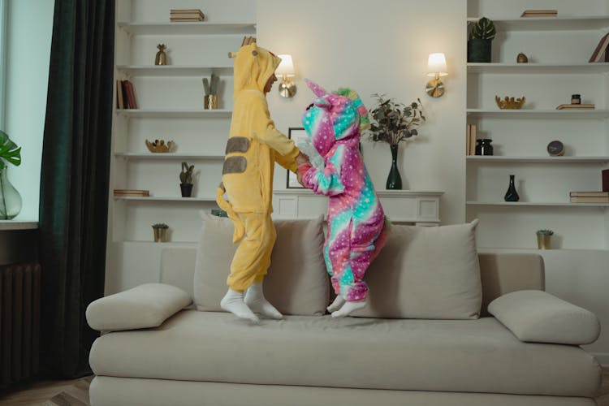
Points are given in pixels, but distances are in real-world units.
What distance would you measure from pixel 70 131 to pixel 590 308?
370 centimetres

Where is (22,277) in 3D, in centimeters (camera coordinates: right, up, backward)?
(-152, -40, -324)

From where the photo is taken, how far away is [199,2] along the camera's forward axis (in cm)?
503

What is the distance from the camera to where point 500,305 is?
2707 millimetres

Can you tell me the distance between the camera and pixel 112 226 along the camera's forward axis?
471 cm

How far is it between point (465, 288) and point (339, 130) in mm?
949

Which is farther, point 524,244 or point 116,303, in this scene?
point 524,244

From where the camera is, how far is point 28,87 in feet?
12.7

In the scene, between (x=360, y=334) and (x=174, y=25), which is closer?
(x=360, y=334)

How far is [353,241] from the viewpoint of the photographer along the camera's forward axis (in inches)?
106

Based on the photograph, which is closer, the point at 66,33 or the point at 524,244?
the point at 66,33

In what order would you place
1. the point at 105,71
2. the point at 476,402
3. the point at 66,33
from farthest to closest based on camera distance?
1. the point at 105,71
2. the point at 66,33
3. the point at 476,402

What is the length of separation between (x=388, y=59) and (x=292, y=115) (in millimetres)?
861

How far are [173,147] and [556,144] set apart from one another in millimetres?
3084

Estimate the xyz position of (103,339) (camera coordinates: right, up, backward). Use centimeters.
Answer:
(-83, -57, -248)

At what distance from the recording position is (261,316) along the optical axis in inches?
111

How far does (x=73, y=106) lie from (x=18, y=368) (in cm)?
155

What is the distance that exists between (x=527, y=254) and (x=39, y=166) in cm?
294

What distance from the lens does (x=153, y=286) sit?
2.91 m

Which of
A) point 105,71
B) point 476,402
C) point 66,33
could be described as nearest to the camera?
point 476,402

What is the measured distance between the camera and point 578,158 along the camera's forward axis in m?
4.47

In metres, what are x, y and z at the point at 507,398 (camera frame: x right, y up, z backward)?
(0.78, -0.75, -2.31)

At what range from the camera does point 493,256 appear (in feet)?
9.82
